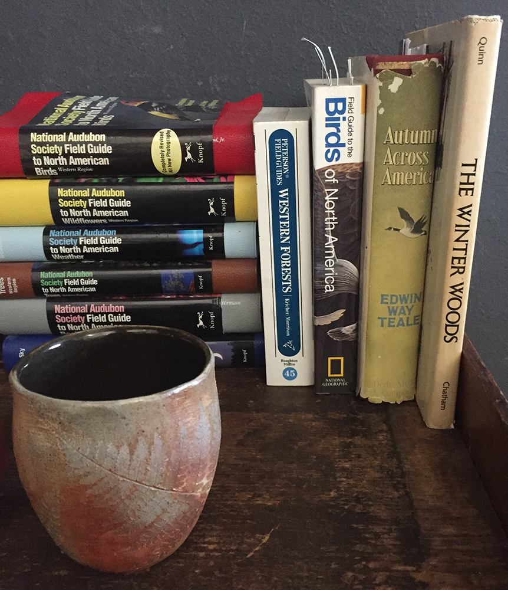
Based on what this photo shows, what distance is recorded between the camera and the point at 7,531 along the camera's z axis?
14.9 inches

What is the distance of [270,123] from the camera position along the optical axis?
49 centimetres

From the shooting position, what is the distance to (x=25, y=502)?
1.32 feet

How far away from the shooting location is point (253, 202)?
54cm

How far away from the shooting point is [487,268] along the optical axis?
27.6 inches

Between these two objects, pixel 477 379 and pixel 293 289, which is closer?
pixel 477 379

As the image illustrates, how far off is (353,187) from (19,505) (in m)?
0.37

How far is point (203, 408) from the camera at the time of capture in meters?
0.32

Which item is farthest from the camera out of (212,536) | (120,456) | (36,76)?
(36,76)

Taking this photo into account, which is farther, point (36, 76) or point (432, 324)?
point (36, 76)

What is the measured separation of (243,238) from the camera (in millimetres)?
556

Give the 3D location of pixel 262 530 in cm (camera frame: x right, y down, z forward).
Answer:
(1, 16, 38)

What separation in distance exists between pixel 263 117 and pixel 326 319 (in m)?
0.20

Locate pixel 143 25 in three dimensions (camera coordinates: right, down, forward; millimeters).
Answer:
(-123, -300, 611)

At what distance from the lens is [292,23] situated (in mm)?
604

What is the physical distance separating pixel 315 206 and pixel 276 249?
59 millimetres

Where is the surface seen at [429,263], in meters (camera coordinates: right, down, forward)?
(0.16, -0.03, 0.49)

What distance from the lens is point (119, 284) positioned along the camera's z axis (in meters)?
0.56

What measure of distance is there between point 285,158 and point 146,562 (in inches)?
13.5

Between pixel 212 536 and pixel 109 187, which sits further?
pixel 109 187

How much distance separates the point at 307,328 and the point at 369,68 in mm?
248

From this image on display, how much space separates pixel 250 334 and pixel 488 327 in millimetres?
339

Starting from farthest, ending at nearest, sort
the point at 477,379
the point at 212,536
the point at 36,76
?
the point at 36,76
the point at 477,379
the point at 212,536
